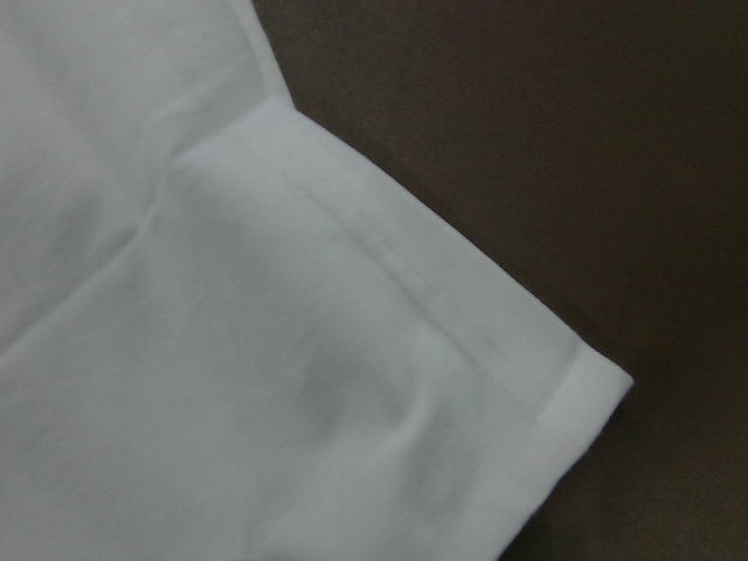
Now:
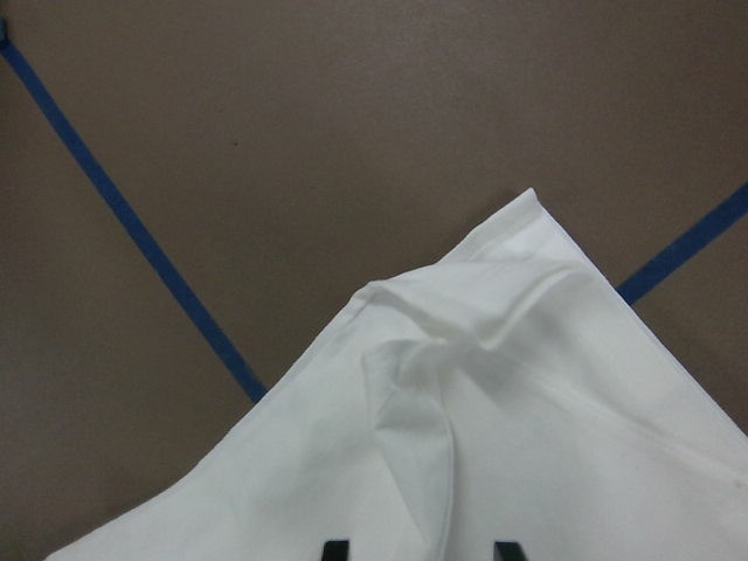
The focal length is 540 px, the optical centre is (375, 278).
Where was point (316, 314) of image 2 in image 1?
out of view
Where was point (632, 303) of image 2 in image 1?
out of view
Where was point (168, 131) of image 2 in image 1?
out of view
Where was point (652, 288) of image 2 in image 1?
out of view
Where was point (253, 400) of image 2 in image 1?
out of view
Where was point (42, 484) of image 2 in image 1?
out of view
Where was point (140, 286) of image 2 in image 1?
out of view
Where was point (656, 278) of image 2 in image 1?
out of view
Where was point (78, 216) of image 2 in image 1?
out of view
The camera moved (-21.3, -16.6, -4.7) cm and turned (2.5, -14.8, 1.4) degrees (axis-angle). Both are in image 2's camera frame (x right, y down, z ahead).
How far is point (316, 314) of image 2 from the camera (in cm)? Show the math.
Same point in image 1: out of view, so can't triangulate
Depth by eye ≈ 26.9 cm
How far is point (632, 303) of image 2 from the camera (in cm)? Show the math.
Same point in image 1: out of view, so can't triangulate
Depth by eye ≈ 23.7 cm
